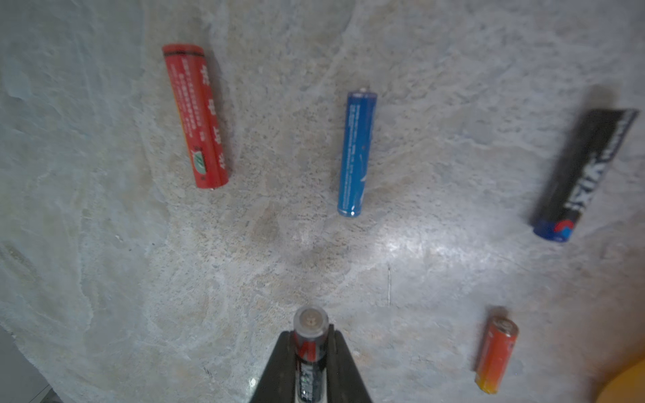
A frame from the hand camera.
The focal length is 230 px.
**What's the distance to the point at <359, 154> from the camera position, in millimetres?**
81 mm

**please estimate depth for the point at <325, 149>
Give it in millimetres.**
91 mm

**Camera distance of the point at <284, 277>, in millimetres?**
122 mm

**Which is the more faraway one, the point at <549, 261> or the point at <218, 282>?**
The point at <218, 282>

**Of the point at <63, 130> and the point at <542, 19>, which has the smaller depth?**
The point at <542, 19>

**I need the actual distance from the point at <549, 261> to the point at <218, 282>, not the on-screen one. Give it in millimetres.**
160 mm

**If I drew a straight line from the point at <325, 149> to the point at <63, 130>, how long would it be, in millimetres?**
126 mm

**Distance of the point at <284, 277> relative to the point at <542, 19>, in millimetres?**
132 mm

